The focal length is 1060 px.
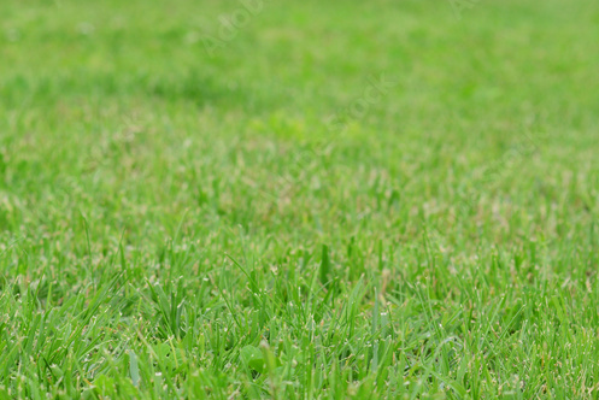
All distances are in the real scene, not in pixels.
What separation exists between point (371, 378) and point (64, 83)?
3.36m

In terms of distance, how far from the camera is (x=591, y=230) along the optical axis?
307 cm

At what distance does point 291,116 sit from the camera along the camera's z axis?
14.6 feet

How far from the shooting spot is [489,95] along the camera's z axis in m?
5.19

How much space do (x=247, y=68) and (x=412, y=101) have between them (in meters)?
1.10

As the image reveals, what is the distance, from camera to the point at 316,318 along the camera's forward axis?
236cm

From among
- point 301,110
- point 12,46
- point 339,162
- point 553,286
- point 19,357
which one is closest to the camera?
point 19,357

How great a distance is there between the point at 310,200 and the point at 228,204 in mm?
255

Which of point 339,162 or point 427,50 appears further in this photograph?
point 427,50

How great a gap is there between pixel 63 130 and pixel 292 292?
1806 millimetres

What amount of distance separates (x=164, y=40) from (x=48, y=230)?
399 cm

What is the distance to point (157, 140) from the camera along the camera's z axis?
390cm

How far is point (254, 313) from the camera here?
231 cm

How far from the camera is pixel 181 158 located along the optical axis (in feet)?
11.9

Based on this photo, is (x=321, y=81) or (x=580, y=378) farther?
(x=321, y=81)

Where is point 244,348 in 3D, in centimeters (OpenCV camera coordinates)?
(-11, 30, 212)

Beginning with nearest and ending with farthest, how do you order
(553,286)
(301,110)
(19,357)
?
(19,357)
(553,286)
(301,110)

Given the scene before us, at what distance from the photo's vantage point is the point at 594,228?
10.2 feet

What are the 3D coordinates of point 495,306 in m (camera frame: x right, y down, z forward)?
(0.44, 0.24, 2.44)

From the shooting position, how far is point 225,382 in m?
1.97

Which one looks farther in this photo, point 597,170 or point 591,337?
point 597,170

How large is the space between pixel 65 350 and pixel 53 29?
504cm

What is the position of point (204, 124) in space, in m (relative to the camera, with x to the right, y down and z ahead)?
(-0.38, -0.30, 4.22)
